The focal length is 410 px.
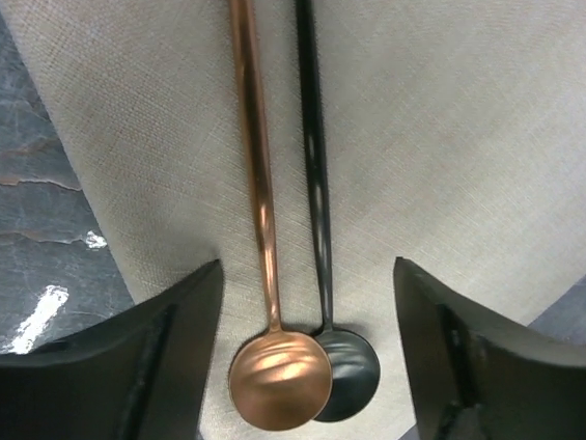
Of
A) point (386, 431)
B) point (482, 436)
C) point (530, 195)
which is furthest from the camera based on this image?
point (386, 431)

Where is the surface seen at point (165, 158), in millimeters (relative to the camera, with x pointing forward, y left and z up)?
(125, 39, 19)

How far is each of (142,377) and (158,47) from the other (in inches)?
3.19

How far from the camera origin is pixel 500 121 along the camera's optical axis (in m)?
0.162

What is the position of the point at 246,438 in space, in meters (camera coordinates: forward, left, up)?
(0.230, 0.026, -0.124)

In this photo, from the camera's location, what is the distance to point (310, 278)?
17.6 cm

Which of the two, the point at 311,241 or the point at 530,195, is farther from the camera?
the point at 530,195

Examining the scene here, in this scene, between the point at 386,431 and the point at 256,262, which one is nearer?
the point at 256,262

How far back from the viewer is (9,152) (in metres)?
0.111

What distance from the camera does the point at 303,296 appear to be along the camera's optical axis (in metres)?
0.182

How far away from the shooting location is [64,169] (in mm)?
119

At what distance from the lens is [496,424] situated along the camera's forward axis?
6.8 cm

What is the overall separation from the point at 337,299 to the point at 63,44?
0.473 ft

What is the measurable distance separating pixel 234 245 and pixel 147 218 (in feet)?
0.107

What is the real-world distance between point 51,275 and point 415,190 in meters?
0.138

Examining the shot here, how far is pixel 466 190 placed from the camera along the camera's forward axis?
179mm

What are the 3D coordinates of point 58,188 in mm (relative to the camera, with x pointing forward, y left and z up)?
(121, 68, 9)

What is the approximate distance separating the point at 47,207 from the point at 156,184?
32 mm

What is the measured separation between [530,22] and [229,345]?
0.574ft

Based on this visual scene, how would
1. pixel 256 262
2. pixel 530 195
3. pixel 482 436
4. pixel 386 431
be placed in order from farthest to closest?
1. pixel 386 431
2. pixel 530 195
3. pixel 256 262
4. pixel 482 436

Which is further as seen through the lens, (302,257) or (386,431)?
(386,431)

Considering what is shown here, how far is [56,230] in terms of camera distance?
0.421 feet

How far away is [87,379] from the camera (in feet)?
0.205
